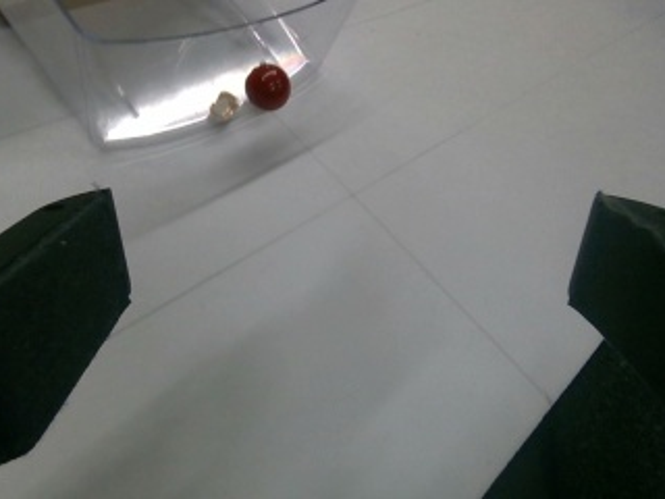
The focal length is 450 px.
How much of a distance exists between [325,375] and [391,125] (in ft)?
0.425

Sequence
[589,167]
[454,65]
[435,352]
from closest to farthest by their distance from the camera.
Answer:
[435,352]
[589,167]
[454,65]

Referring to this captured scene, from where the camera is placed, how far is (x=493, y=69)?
0.269 meters

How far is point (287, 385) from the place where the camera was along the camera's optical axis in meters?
0.143

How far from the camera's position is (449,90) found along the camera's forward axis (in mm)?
249

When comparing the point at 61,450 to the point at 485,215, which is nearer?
the point at 61,450

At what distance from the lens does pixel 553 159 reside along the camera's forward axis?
238 mm

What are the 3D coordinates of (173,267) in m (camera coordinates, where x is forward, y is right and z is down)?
(0.155, -0.055, 0.006)

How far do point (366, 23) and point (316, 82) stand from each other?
0.067 m

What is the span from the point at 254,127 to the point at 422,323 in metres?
0.111

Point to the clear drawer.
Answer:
(190, 63)

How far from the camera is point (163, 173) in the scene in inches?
6.88

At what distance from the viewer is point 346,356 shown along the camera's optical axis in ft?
0.500

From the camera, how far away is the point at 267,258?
0.543ft

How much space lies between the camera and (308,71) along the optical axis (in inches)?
9.00

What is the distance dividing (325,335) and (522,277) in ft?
0.298

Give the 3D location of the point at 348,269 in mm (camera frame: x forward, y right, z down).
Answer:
(171, 6, 7)

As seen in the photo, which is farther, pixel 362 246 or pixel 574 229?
pixel 574 229
